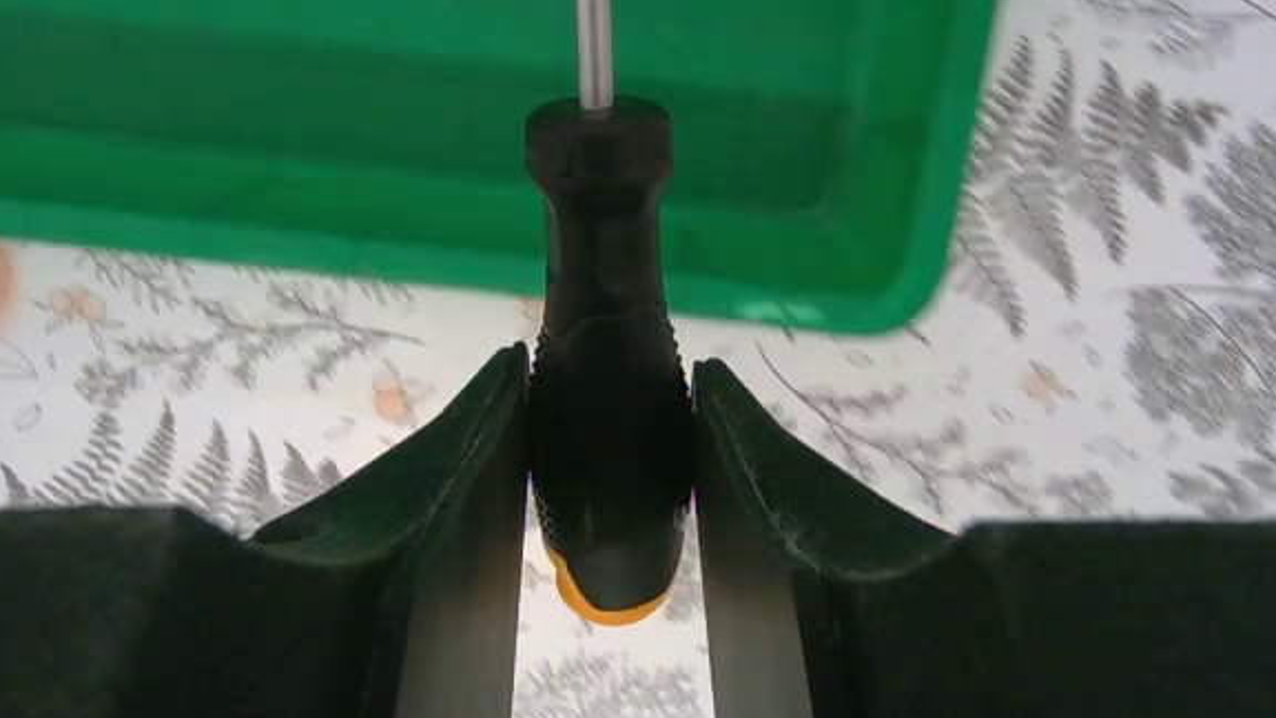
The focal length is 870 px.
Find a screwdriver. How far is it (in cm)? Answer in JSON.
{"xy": [603, 253], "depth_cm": 12.1}
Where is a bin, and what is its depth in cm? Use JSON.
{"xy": [244, 67], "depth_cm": 26.3}
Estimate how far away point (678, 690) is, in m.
0.315
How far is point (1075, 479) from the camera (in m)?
0.288
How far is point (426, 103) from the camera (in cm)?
26.4
